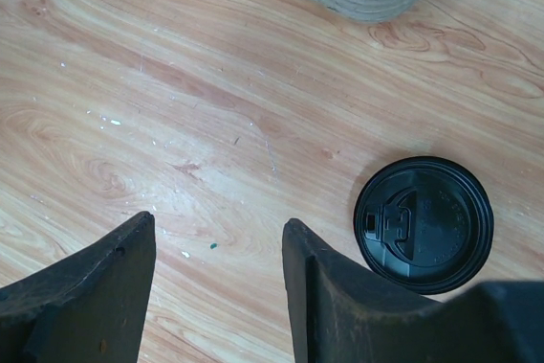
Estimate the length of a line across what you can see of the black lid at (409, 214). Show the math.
Actual size ≈ 9.2 cm
Opposite edges: (363, 191), (487, 254)
Apparent size = sqrt((487 - 363)^2 + (254 - 191)^2) = 139 px
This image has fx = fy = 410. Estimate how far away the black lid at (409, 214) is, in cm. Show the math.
Distance = focal length * actual size / apparent size = 410 * 9.2 / 139 = 27.1 cm
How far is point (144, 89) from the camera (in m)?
0.34
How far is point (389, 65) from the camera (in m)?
0.31
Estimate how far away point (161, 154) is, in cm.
34.3
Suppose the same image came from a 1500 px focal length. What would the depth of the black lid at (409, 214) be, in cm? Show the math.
Distance = focal length * actual size / apparent size = 1500 * 9.2 / 139 = 99.3 cm
